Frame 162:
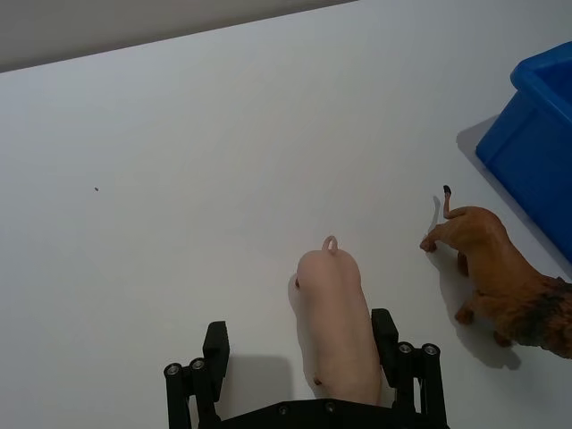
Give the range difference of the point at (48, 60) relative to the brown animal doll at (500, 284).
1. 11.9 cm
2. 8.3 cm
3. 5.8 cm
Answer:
1
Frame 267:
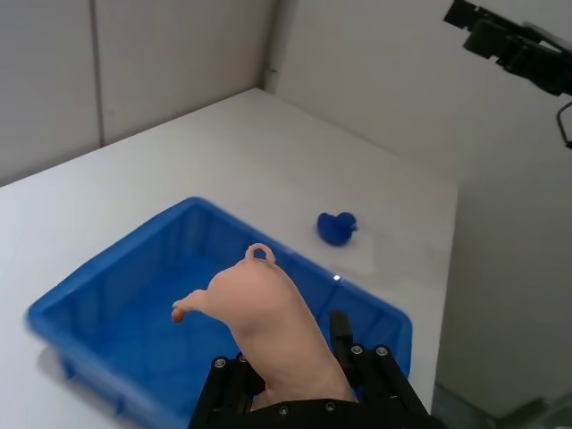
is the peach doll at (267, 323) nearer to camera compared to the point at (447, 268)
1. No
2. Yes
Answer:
2
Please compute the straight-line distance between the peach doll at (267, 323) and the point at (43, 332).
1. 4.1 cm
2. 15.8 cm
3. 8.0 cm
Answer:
2
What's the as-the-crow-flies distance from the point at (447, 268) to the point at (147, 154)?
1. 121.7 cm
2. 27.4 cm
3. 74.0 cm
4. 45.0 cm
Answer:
4
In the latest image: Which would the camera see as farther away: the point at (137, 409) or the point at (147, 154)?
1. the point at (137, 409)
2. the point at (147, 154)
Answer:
2
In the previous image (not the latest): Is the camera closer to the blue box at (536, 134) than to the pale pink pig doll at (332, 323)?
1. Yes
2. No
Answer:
2
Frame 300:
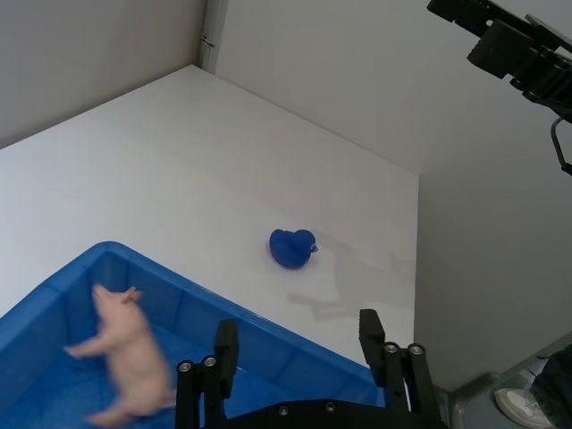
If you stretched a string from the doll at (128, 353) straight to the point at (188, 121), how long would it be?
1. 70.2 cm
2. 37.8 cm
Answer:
2
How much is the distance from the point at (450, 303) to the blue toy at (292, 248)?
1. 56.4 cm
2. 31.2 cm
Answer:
1
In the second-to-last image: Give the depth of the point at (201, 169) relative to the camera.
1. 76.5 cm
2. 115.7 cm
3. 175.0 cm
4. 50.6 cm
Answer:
4
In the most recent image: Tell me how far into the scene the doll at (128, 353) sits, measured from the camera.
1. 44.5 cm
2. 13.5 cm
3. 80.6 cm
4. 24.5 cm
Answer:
4
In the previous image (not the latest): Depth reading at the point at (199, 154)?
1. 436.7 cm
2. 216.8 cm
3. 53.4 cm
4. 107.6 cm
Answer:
3
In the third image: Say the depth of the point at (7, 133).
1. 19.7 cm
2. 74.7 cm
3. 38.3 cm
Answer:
3
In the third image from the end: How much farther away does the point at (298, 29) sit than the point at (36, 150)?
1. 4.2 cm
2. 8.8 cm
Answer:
2
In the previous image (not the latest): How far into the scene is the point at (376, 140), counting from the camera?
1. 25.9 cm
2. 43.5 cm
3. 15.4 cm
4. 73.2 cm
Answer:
4
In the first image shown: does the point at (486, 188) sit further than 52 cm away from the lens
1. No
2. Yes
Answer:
1
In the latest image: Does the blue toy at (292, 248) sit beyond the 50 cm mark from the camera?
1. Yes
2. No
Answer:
2
